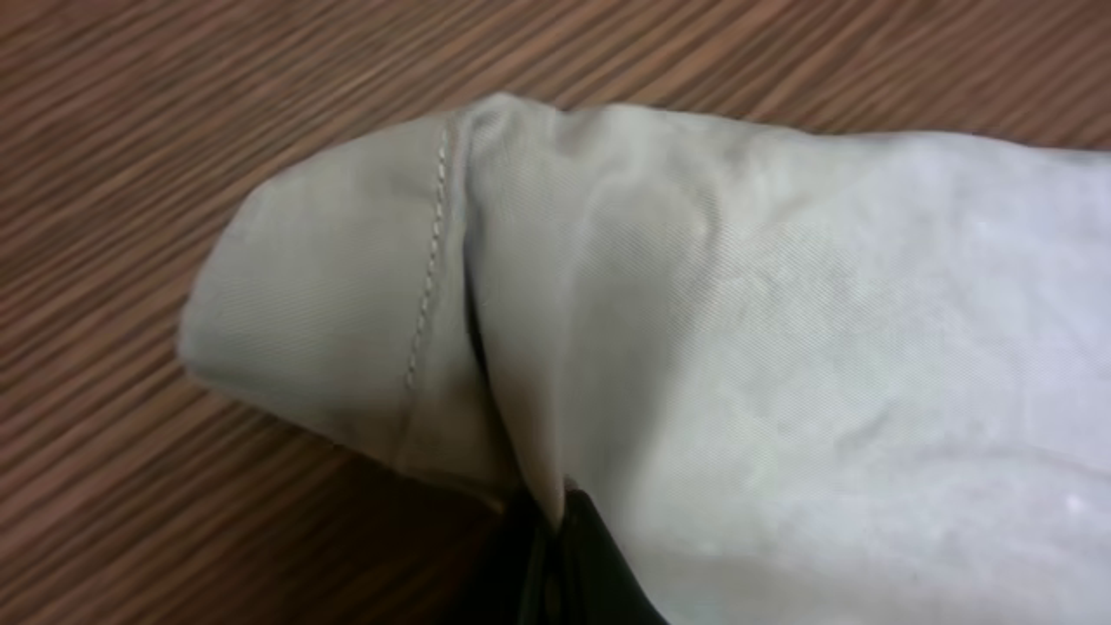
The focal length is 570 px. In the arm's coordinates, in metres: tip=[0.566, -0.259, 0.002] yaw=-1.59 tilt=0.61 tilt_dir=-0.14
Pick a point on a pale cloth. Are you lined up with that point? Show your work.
Pale cloth: at (782, 315)
Where the gripper would land if lowered vertically: (550, 509)
Offset right in the image ≈ 0.044 m
Offset up in the image ≈ 0.035 m
Image right, in the arm's axes = (cos(yaw), sin(yaw)) = (cos(-1.59), sin(-1.59)) = (-0.019, -1.000)
Image up, in the arm's axes = (-sin(yaw), cos(yaw)) = (1.000, -0.019)
Move = offset right × image right + offset up × image up = 0.044 × (-0.019, -1.000) + 0.035 × (1.000, -0.019) = (0.034, -0.045) m
Target = tip + move = (0.566, -0.259) + (0.034, -0.045) = (0.600, -0.304) m
Distance to move = √(0.034² + (-0.045)²) = 0.056 m
Lined up (within 0.02 m)? 0.056 ≥ 0.02, so no
